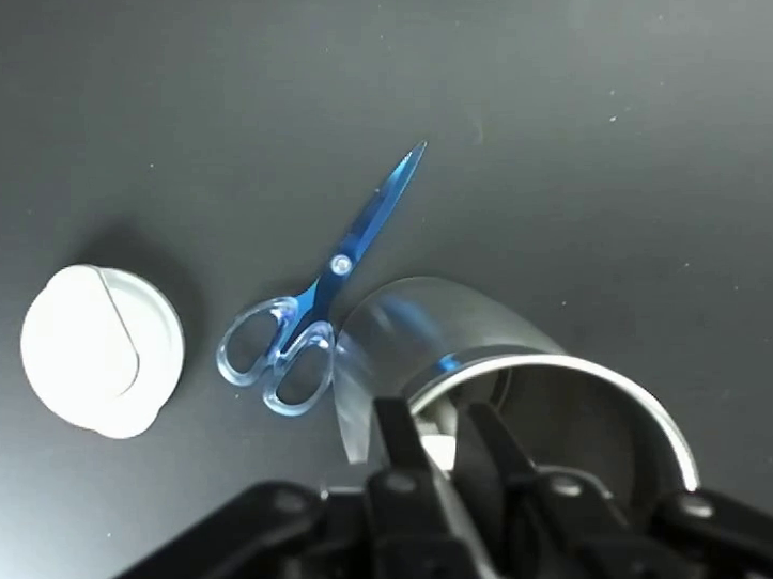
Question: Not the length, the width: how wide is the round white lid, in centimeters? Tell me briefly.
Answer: About 8.8 cm.

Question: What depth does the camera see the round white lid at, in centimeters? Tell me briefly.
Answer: The depth is 41.8 cm.

